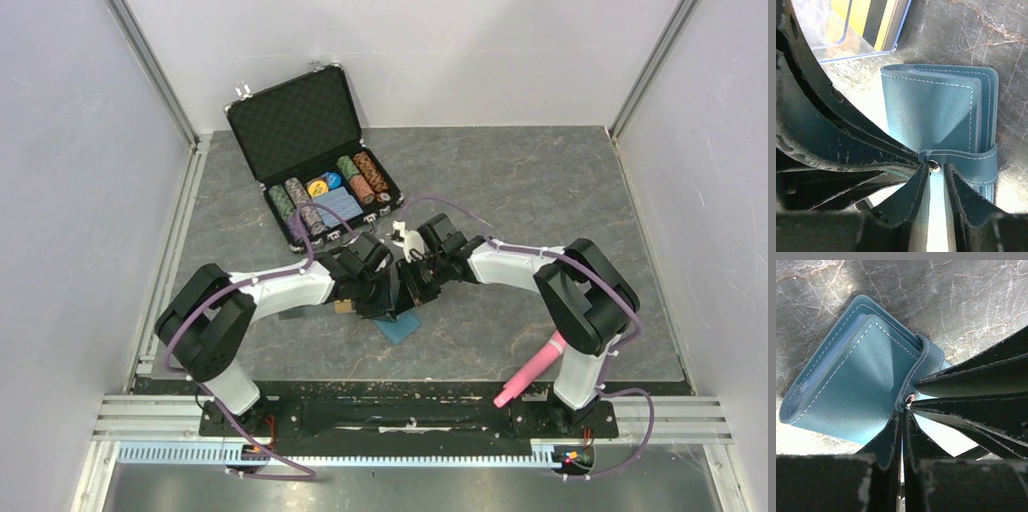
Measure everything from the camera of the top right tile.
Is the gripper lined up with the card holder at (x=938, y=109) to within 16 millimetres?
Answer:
No
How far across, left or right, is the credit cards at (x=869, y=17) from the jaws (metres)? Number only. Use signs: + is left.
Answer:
0.043
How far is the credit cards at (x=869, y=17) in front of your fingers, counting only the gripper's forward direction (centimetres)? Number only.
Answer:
7.6
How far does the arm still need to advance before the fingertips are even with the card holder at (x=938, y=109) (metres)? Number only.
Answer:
0.020
